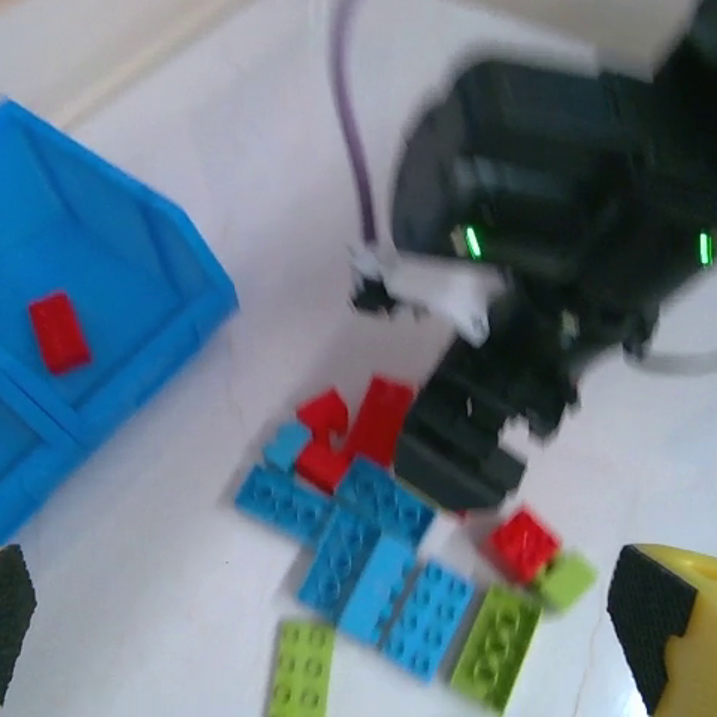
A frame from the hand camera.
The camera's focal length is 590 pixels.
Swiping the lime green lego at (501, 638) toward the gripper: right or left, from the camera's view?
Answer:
left
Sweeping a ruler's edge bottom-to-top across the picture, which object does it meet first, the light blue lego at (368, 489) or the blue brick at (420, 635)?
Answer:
the blue brick
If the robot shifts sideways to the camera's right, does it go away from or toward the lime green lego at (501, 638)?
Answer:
toward
